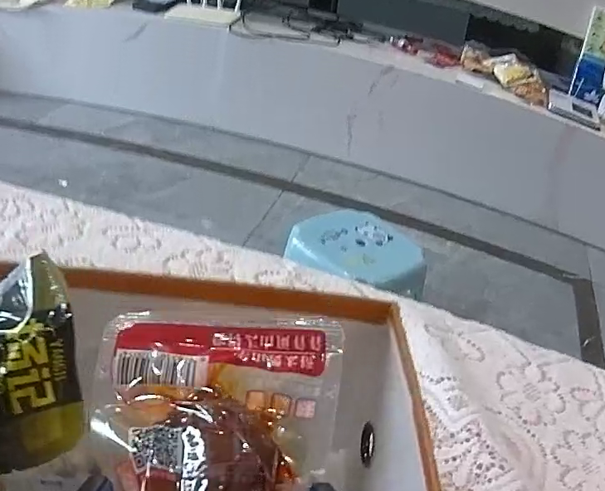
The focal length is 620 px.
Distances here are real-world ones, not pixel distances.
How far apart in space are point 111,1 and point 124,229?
1.49 meters

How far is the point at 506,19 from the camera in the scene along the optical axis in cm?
163.6

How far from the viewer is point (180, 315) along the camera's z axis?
0.29 m

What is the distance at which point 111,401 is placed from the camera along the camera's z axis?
14.7 cm

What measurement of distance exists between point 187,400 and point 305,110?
1.55m

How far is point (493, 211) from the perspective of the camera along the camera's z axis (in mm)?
1600

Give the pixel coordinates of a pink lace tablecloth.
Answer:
(595, 437)

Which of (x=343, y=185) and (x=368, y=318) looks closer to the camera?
(x=368, y=318)

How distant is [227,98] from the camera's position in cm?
168.0

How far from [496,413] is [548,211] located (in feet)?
4.22

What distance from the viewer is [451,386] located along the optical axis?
1.387 feet

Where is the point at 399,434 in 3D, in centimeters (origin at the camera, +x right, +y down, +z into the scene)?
(4.3, 8.0, 25.8)

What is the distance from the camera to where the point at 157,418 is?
0.464 ft

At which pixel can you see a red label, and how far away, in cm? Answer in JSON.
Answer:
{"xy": [260, 349], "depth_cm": 15.7}

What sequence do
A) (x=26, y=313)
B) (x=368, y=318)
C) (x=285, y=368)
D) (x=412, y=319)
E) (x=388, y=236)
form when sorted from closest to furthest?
1. (x=285, y=368)
2. (x=26, y=313)
3. (x=368, y=318)
4. (x=412, y=319)
5. (x=388, y=236)

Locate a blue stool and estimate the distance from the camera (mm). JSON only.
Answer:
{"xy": [354, 246], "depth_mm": 1048}

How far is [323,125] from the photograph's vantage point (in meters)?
1.65

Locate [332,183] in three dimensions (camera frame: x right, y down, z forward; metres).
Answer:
(0.076, -0.156, 1.567)

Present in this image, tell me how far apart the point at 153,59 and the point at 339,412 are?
5.095 ft

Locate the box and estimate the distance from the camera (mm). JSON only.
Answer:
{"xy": [246, 288], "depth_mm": 284}

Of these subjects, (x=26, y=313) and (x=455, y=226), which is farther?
(x=455, y=226)
